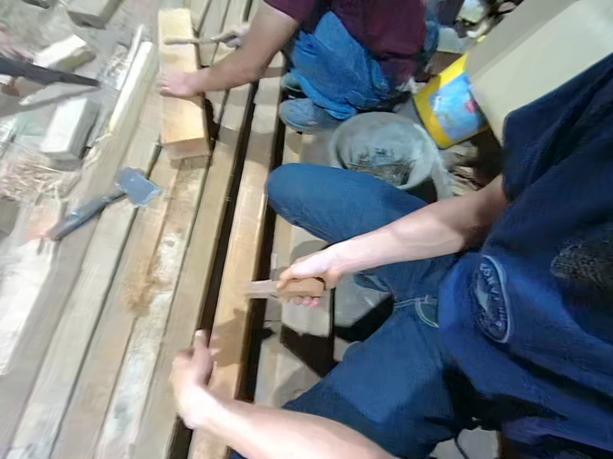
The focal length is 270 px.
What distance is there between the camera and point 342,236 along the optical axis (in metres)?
0.526

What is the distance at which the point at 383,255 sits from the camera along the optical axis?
455 mm

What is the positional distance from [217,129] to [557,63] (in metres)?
1.001

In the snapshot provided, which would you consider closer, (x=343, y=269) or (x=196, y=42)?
(x=343, y=269)

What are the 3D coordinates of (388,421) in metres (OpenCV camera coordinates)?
(0.123, 0.288, 0.398)

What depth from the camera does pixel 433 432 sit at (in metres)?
0.388

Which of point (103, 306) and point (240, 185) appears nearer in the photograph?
point (103, 306)

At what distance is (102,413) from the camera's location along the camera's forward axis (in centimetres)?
53.0

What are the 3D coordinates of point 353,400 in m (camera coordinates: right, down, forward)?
(0.076, 0.275, 0.426)

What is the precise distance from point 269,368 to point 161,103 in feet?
2.723

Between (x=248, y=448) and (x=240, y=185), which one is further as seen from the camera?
(x=240, y=185)

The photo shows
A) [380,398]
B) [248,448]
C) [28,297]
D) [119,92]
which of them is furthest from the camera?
[119,92]

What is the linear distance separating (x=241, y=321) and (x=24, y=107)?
1341 mm

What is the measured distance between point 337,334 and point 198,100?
2.677 feet

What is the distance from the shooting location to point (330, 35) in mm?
645

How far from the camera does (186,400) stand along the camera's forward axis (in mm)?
358

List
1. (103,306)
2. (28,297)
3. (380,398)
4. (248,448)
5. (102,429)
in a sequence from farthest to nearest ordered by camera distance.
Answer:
(28,297) > (103,306) > (102,429) > (380,398) > (248,448)

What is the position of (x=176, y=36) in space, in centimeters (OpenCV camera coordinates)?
(-47.3, -70.3, 96.6)

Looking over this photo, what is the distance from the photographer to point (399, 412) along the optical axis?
0.401 metres

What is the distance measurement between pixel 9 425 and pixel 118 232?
16.79 inches

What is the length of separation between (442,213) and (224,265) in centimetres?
51.9

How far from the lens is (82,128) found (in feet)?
3.310

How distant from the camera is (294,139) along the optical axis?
0.990 meters
